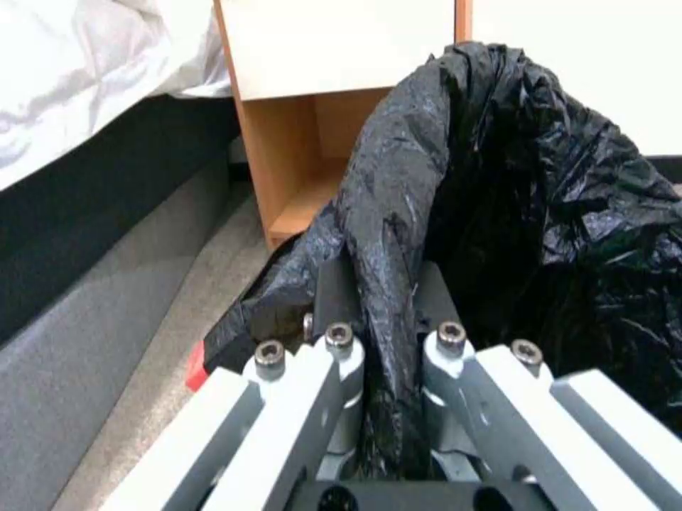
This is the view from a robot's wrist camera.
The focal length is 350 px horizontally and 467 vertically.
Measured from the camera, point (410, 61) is 50.7 cm away.
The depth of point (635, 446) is 6.2 cm.
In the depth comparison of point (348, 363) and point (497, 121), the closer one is point (348, 363).
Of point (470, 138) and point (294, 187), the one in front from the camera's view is point (470, 138).
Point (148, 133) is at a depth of 56.1 cm.
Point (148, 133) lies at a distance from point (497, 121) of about 56.1 cm.
